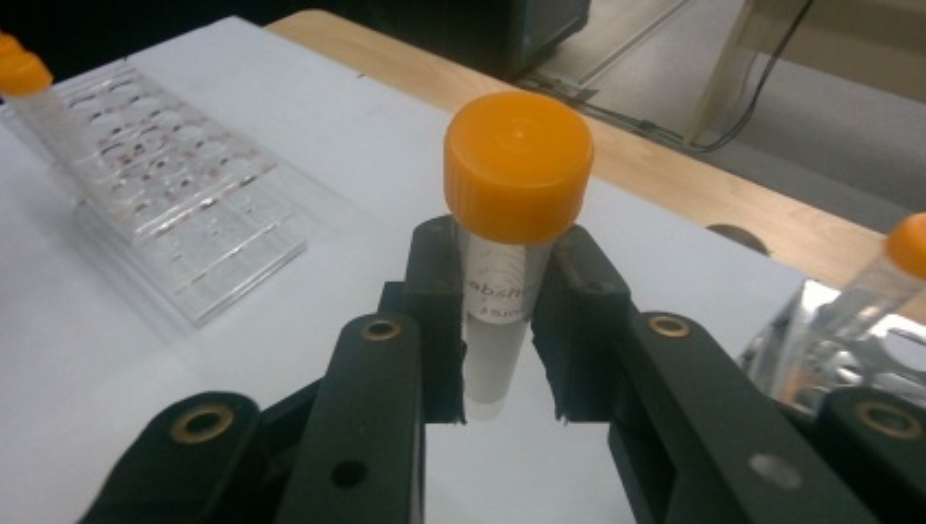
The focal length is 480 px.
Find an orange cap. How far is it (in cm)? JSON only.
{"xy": [518, 138], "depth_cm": 6.0}
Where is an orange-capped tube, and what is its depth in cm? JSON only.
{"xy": [889, 282], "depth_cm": 16.1}
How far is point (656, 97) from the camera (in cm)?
172.2
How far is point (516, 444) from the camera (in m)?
0.230
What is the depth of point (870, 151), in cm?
155.1
